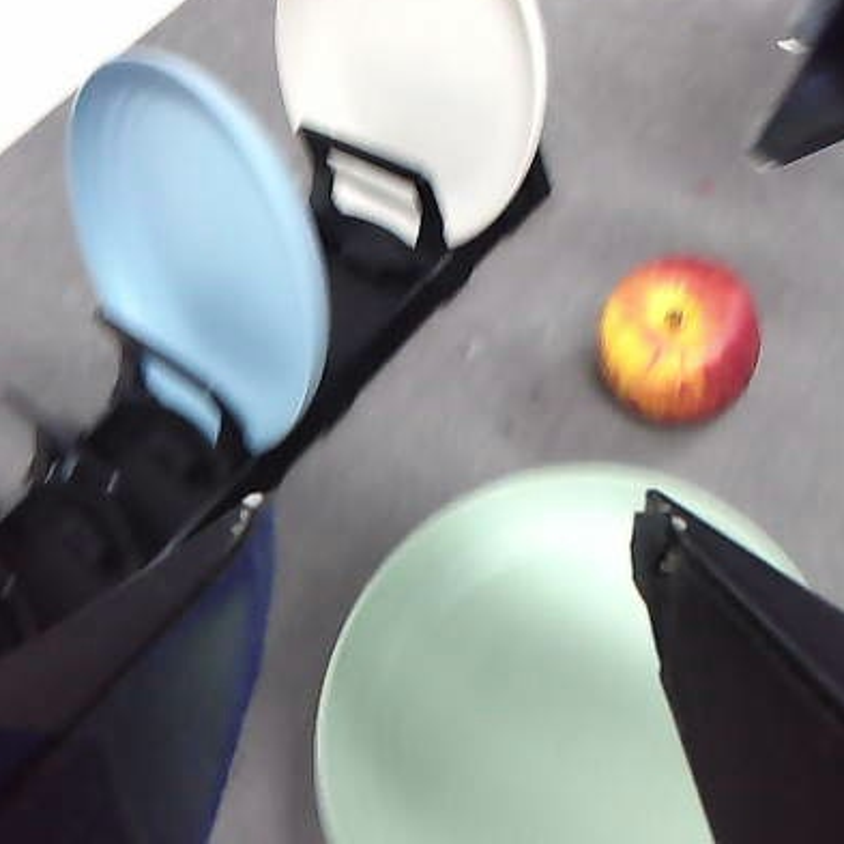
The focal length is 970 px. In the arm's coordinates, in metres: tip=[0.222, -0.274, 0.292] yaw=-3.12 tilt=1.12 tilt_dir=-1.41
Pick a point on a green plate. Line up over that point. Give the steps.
Green plate: pixel (505, 675)
Where the gripper would land: below the image
Error right in the image ≈ -0.060 m
Error up in the image ≈ 0.102 m
Image right, in the arm's axes = (cos(yaw), sin(yaw)) = (cos(-3.12), sin(-3.12)) = (-1.000, -0.022)
Image up, in the arm's axes = (-sin(yaw), cos(yaw)) = (0.022, -1.000)
Move = error right · image right + error up · image up = -0.060 · (-1.000, -0.022) + 0.102 · (0.022, -1.000) = (0.062, -0.101) m
Goal = tip + move = (0.222, -0.274) + (0.062, -0.101) = (0.284, -0.375) m
Distance to move = √(0.062² + (-0.101)²) = 0.119 m
Lined up before moving (within 0.02 m)? 0.119 ≥ 0.02, so no
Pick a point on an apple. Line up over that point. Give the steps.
Apple: pixel (677, 340)
Where the gripper would land: below the image
Error right in the image ≈ 0.037 m
Error up in the image ≈ 0.212 m
Image right, in the arm's axes = (cos(yaw), sin(yaw)) = (cos(-3.12), sin(-3.12)) = (-1.000, -0.022)
Image up, in the arm's axes = (-sin(yaw), cos(yaw)) = (0.022, -1.000)
Move = error right · image right + error up · image up = 0.037 · (-1.000, -0.022) + 0.212 · (0.022, -1.000) = (-0.032, -0.213) m
Goal = tip + move = (0.222, -0.274) + (-0.032, -0.213) = (0.190, -0.487) m
Distance to move = √((-0.032)² + (-0.213)²) = 0.215 m
Lined up before moving (within 0.02 m)? 0.215 ≥ 0.02, so no
